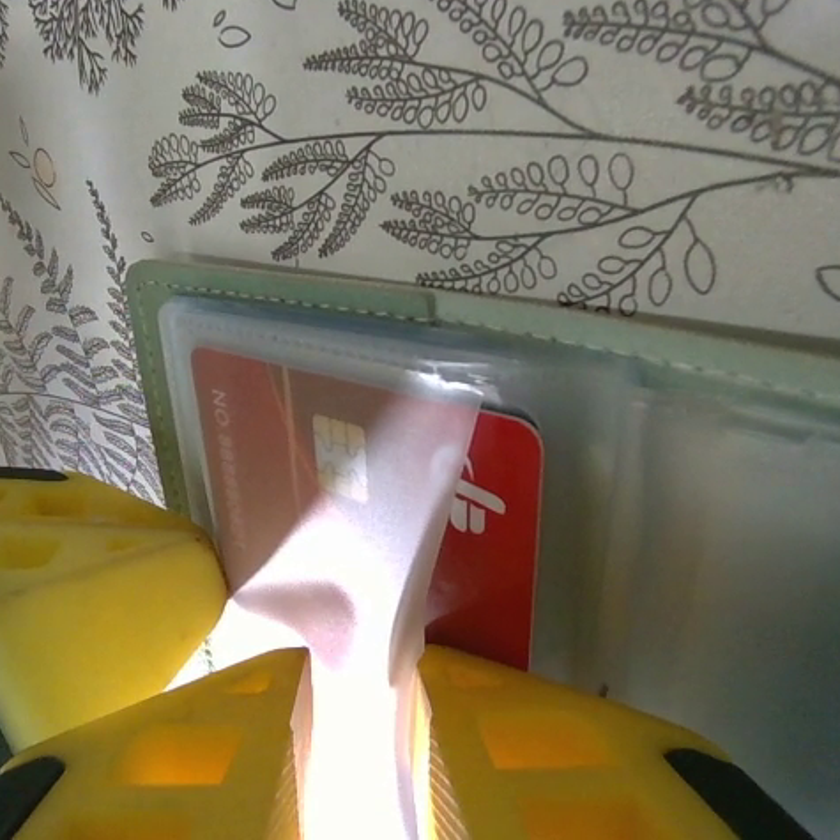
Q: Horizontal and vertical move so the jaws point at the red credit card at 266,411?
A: Left by 1.3 cm, then up by 3.2 cm
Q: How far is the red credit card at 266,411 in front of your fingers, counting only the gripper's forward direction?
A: 1.6 cm
